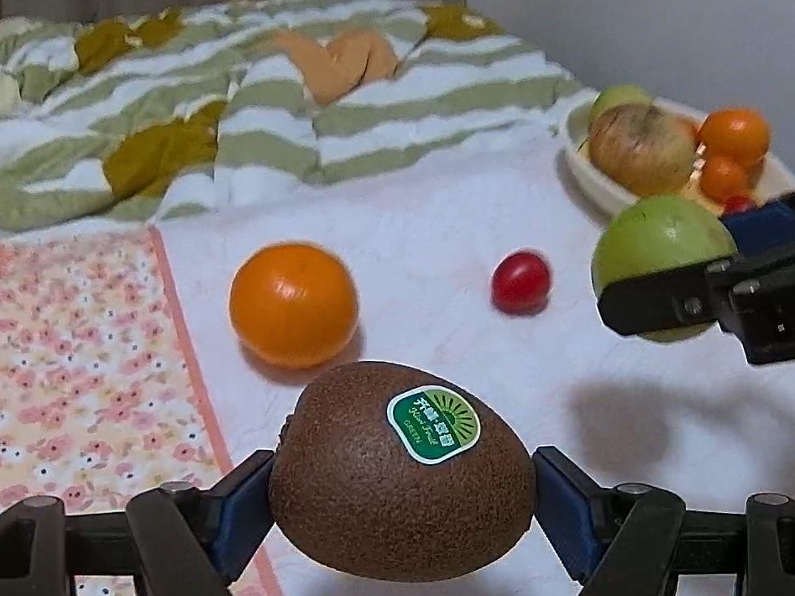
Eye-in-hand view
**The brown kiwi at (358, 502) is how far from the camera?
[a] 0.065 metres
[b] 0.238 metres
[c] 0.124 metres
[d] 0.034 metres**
[c]

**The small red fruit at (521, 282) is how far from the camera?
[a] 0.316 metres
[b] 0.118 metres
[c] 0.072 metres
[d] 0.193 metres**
[a]

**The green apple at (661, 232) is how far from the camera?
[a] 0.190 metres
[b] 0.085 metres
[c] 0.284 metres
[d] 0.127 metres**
[a]

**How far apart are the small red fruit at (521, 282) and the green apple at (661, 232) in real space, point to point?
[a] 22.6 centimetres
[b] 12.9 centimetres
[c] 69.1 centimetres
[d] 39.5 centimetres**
[b]

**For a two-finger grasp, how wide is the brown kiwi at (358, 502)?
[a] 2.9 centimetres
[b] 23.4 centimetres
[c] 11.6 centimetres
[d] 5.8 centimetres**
[d]

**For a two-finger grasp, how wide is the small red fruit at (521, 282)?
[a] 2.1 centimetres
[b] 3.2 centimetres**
[b]

